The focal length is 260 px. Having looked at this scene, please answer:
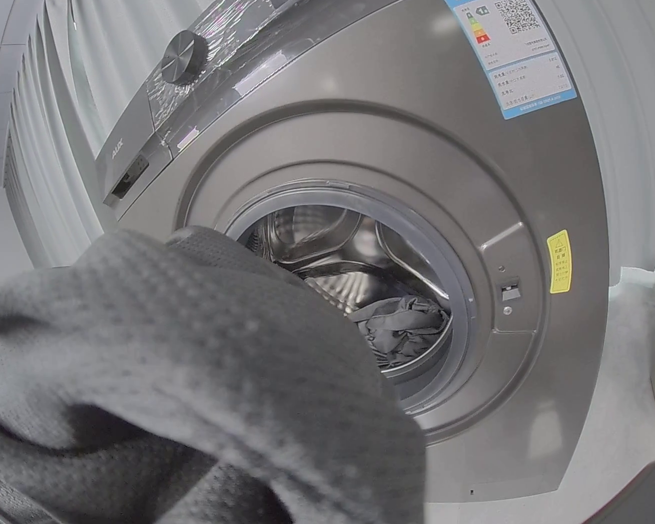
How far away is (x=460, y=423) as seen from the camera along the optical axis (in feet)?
0.923

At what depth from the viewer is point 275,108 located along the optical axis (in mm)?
204

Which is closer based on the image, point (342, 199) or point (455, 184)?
point (455, 184)

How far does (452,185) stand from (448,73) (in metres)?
0.085

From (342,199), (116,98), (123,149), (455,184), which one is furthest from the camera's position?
(116,98)

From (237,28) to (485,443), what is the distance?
54.9 cm

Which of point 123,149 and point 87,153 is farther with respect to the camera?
point 87,153

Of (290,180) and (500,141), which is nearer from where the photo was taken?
(500,141)

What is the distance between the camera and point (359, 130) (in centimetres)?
19.9

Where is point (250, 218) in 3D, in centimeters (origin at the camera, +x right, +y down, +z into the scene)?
(-8.1, -4.6, 26.4)

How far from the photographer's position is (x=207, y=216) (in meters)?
0.291

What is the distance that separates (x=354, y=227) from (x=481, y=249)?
33.6 cm

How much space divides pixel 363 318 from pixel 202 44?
0.463m

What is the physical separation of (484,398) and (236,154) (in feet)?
1.251

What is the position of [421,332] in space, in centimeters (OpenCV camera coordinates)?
(14.4, 10.6, 38.2)

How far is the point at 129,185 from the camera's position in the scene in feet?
1.020

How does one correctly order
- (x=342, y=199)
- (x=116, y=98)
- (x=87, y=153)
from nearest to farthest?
1. (x=342, y=199)
2. (x=116, y=98)
3. (x=87, y=153)

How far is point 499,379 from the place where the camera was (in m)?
0.243

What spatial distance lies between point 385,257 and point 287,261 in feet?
0.783

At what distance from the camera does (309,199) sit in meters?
0.234

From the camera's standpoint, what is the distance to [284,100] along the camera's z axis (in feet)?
0.651

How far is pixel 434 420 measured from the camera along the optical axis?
296mm

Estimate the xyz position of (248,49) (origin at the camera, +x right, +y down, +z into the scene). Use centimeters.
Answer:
(-6.4, -18.8, 18.2)
